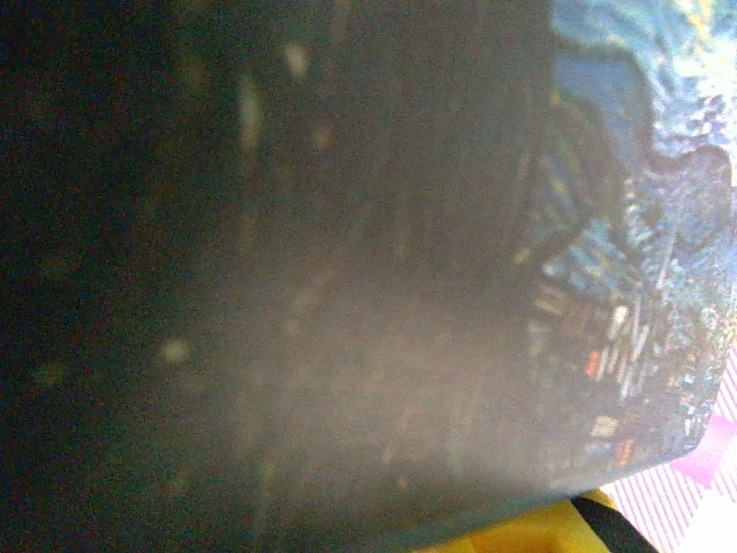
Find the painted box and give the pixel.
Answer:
(645, 230)

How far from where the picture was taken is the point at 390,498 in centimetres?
4.0

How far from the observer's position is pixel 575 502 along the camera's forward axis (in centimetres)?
6.1

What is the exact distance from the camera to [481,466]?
45 millimetres

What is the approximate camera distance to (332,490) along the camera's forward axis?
0.04 m

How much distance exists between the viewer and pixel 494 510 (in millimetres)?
48
